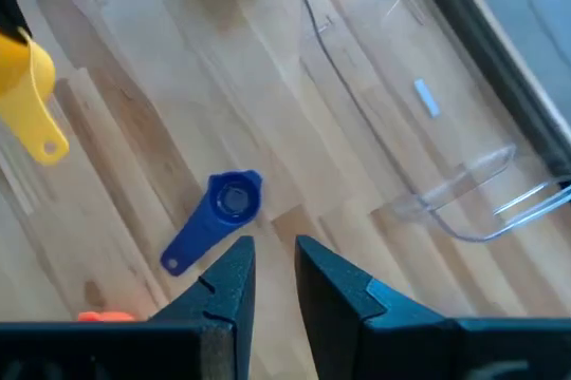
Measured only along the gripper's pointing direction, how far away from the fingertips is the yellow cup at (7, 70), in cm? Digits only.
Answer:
20.4
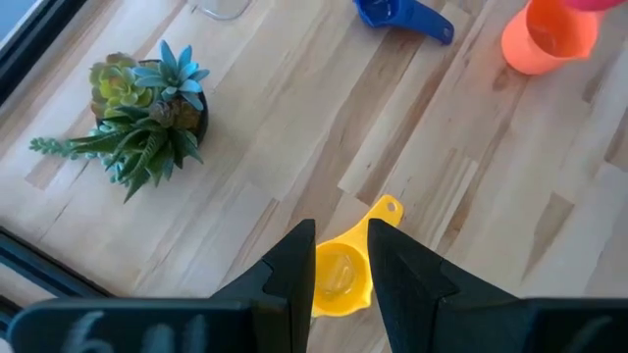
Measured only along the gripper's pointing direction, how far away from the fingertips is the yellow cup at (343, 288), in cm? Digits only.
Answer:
17.6
